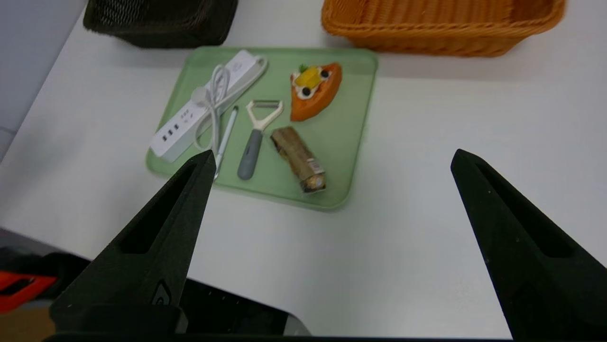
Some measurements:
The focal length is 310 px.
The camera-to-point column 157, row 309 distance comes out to 5.4 cm.
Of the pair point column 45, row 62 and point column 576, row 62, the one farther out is point column 45, row 62.
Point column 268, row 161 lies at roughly 48.3 cm from the camera.
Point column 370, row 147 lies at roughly 44.4 cm from the camera.
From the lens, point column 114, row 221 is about 53.9 cm away.
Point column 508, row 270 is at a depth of 8.1 cm.
